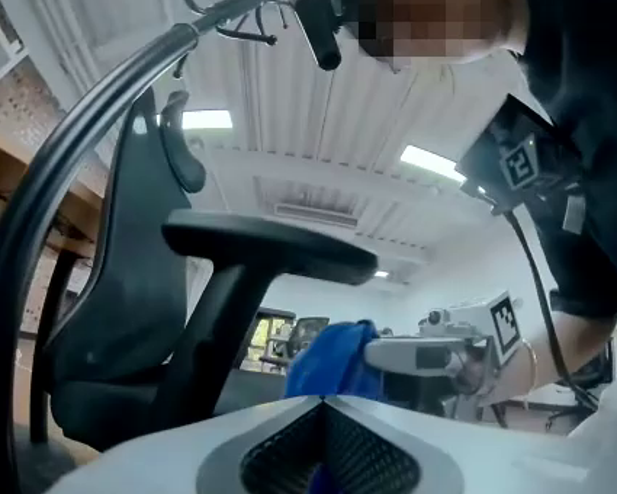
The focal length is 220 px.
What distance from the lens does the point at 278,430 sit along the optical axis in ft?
0.209

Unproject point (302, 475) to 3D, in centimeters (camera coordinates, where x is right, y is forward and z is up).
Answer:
(-0.4, 6.6, -10.3)

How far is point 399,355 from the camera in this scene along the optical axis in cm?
13.6

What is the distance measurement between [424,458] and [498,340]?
0.172m

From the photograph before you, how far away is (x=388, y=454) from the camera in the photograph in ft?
0.168

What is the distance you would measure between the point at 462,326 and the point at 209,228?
9.25 inches

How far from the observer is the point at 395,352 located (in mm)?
138

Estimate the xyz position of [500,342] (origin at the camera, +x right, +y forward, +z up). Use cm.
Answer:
(17.3, 14.4, -7.9)

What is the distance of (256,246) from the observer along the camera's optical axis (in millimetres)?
193

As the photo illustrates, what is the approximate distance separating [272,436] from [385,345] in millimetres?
108

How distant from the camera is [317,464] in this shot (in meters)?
0.078

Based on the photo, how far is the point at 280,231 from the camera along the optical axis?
196 millimetres

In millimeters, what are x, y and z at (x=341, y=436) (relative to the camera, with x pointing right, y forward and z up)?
(15, 75, -85)

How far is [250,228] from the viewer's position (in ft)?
0.618

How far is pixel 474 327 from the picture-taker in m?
0.153
